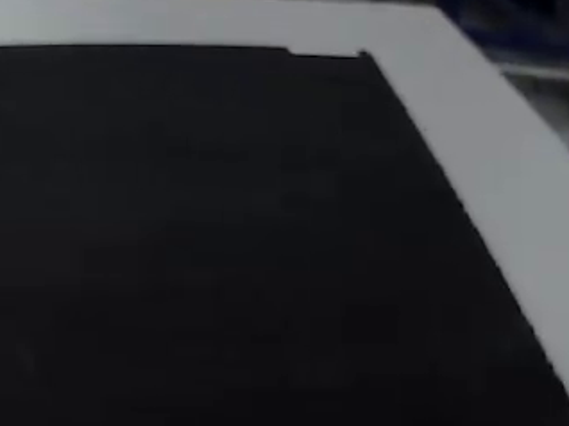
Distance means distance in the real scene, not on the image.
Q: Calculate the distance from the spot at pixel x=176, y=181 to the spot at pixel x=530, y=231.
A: about 228 mm
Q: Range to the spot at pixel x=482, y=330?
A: about 497 mm
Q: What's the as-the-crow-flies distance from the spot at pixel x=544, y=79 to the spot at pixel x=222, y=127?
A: about 2927 mm
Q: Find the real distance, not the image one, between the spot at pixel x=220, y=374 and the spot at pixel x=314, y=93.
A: about 398 mm
